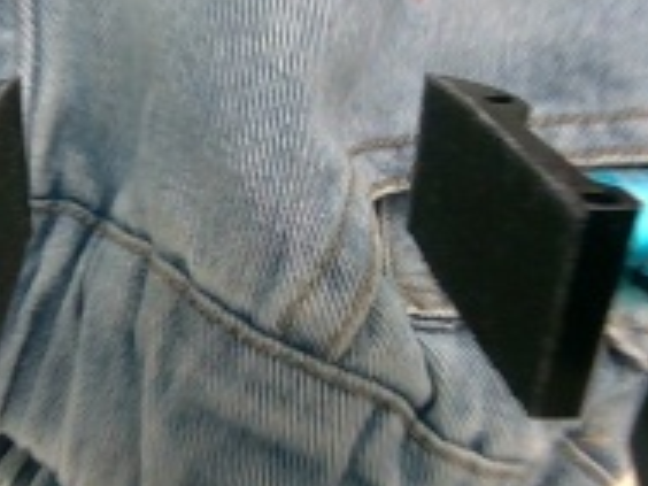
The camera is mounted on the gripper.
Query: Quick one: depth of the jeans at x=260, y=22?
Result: approximately 4.6 in
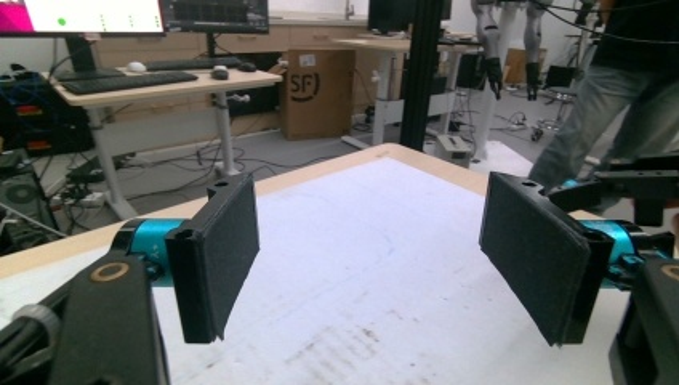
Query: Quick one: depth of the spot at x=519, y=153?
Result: approximately 100.6 in
